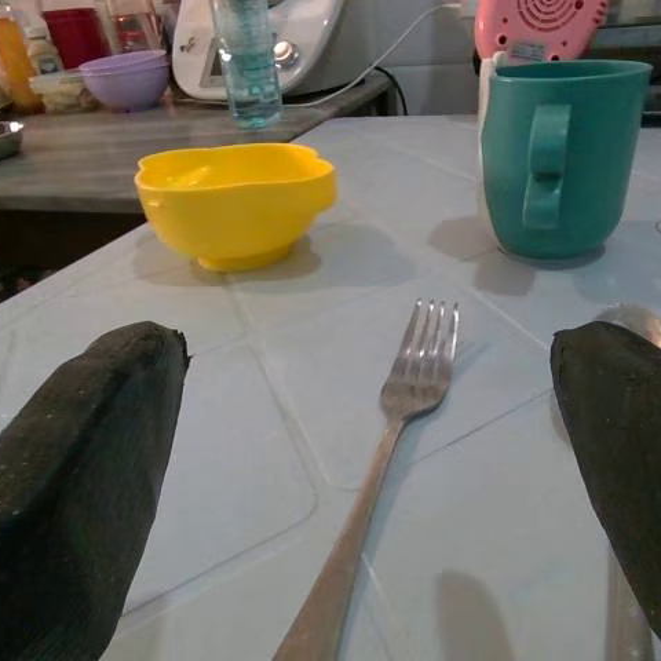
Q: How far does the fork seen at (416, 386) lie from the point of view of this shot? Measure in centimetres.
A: Approximately 21.2 centimetres.
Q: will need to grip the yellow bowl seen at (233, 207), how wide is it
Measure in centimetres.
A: Probably around 10.3 centimetres.
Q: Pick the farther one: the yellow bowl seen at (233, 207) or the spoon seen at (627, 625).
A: The yellow bowl is the farther one.
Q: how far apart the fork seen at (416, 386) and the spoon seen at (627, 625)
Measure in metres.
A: Estimated: 0.102 metres.
